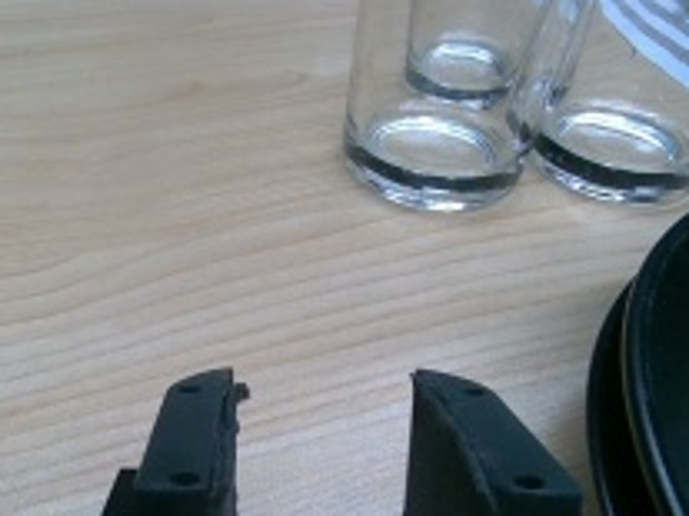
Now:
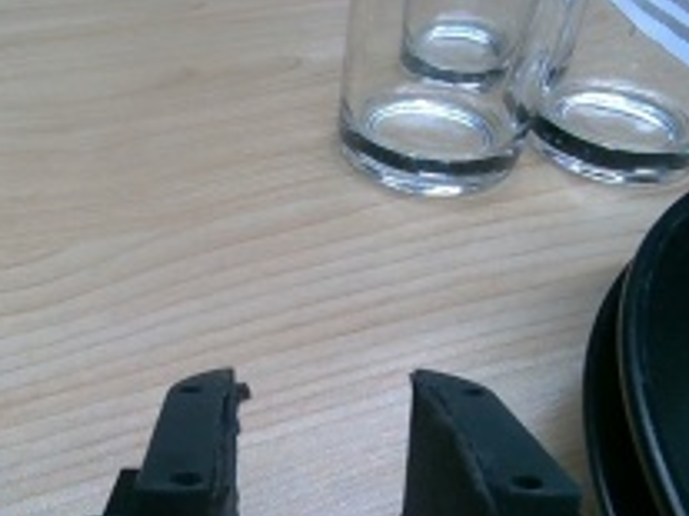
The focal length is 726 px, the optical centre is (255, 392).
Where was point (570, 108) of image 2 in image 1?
[571, 127]
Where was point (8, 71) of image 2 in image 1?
[16, 81]
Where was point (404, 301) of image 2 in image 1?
[408, 314]
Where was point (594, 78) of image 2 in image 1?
[595, 98]
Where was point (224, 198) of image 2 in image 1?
[230, 210]
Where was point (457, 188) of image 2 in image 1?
[460, 204]
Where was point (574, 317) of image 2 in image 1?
[575, 333]
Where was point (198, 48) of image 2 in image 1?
[204, 62]
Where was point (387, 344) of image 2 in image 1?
[391, 357]
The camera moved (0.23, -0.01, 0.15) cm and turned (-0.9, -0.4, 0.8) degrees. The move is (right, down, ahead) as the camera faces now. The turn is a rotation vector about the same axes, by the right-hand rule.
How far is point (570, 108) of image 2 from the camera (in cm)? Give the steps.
Same point in image 1: (571, 127)
Lens distortion: small
With the camera's turn undone = (571, 127) rotated by (0.9, 0.4, -0.8) degrees = (575, 109)
Disparity in x = 575 - 570 = 5 px, too small to triangulate
Estimated depth ≈ 21.6 cm
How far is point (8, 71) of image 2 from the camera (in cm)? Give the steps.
Same point in image 1: (16, 81)
Lens distortion: small
With the camera's turn undone = (16, 81) rotated by (0.9, 0.4, -0.8) degrees = (16, 72)
Disparity in x = 16 - 8 = 8 px, too small to triangulate
Estimated depth ≈ 26.3 cm
